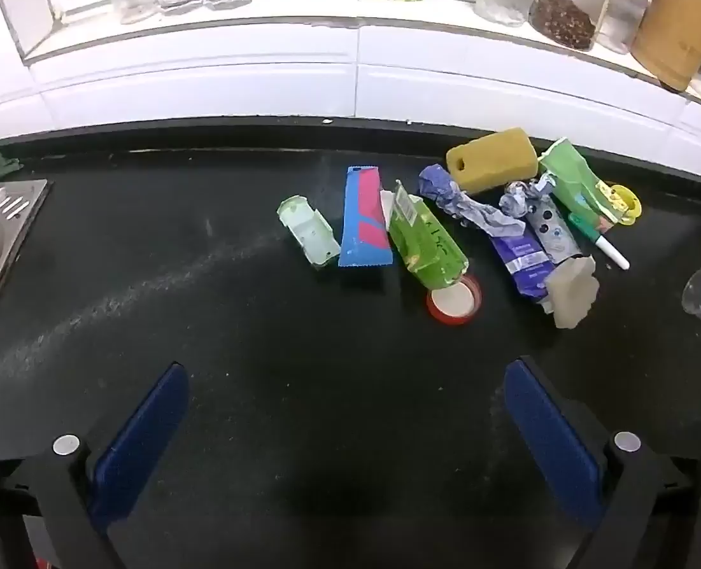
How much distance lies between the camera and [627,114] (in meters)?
0.382

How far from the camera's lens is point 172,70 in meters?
0.373

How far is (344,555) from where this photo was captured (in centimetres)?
25.5

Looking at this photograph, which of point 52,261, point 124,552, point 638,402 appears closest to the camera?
point 124,552

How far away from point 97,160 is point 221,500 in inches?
18.53

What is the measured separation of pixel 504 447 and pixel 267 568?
0.220 meters

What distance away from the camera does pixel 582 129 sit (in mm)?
417

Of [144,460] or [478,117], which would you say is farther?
[478,117]

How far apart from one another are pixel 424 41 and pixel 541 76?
0.470 ft

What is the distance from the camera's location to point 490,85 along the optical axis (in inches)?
15.07

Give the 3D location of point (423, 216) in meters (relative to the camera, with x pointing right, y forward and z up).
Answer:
(0.074, 0.388, 0.069)

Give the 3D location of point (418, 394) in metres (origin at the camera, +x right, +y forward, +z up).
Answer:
(0.058, 0.324, -0.095)

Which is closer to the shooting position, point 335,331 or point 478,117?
point 335,331

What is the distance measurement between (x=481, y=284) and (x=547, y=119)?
23.5cm

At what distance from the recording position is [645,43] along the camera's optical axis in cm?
31.4

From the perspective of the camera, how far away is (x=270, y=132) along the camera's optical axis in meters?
0.440

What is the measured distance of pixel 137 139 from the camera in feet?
1.458

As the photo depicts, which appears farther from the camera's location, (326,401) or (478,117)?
(478,117)

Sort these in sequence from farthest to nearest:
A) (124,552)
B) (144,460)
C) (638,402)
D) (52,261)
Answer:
(52,261), (638,402), (124,552), (144,460)

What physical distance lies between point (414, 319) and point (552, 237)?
0.613 ft

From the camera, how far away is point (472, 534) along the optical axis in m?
0.264

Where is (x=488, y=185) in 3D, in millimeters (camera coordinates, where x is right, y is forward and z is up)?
(154, 409, 109)

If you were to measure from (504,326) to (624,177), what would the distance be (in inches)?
13.07
